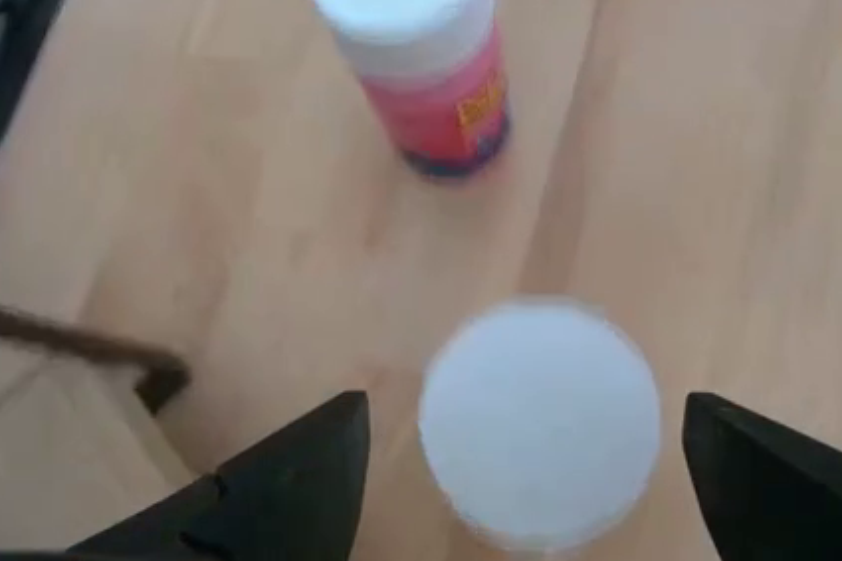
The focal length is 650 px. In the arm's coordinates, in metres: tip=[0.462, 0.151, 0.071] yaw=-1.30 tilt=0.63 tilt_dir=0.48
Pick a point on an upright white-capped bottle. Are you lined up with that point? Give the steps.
Upright white-capped bottle: at (535, 421)
Going straight down, the gripper lands at: (537, 420)
Gap right in the picture ≈ -0.001 m
Gap up in the picture ≈ 0.000 m
Picture right, in the arm's axes = (cos(yaw), sin(yaw)) = (cos(-1.30), sin(-1.30)) = (0.267, -0.964)
Picture up, in the arm's axes = (-sin(yaw), cos(yaw)) = (0.964, 0.267)
Move = gap right × picture right + gap up × picture up = -0.001 × (0.267, -0.964) + 0.000 × (0.964, 0.267) = (0.000, 0.001) m
Target = tip + move = (0.462, 0.151) + (0.000, 0.001) = (0.462, 0.152) m
Length of the move = √(0.000² + 0.001²) = 0.001 m
Lined up (within 0.02 m)? 0.001 < 0.02, so yes
